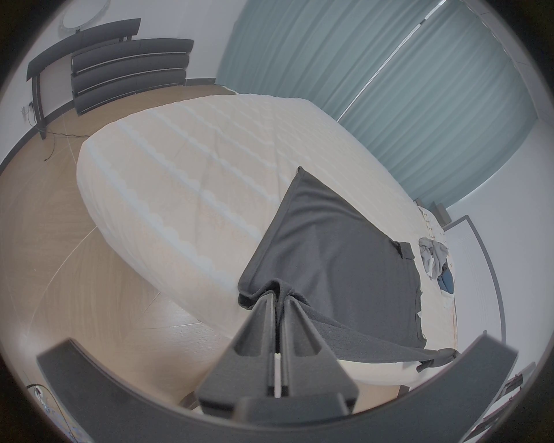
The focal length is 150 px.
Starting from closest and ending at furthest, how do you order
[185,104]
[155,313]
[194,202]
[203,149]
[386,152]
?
1. [194,202]
2. [203,149]
3. [185,104]
4. [155,313]
5. [386,152]

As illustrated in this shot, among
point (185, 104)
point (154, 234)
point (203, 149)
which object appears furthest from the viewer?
point (185, 104)

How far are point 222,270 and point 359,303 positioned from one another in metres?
0.250

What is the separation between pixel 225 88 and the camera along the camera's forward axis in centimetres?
160.0

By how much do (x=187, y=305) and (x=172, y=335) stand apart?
40.8 centimetres

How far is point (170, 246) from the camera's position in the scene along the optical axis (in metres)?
0.158

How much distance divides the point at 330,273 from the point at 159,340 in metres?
0.582

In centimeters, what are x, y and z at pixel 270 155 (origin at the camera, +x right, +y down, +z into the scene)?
(-1.3, -15.5, 33.0)

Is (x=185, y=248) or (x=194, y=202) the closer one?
(x=185, y=248)

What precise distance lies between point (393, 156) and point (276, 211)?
170.1 centimetres

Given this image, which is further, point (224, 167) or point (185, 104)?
point (185, 104)

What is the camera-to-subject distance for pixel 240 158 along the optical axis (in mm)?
281

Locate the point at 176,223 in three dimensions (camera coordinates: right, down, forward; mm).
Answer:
(-128, 2, 171)

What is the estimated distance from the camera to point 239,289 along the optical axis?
17.1 cm

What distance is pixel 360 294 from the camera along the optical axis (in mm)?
251

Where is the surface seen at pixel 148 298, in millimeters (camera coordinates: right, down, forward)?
(-443, 266, 383)

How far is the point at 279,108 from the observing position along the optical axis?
0.561 meters

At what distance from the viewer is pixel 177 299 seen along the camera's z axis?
171mm

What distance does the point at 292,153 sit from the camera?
0.384m

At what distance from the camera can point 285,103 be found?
67.1 cm

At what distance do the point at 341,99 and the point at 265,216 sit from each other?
1630 mm

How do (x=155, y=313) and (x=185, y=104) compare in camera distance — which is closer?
(x=185, y=104)

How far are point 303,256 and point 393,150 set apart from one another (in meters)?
1.705
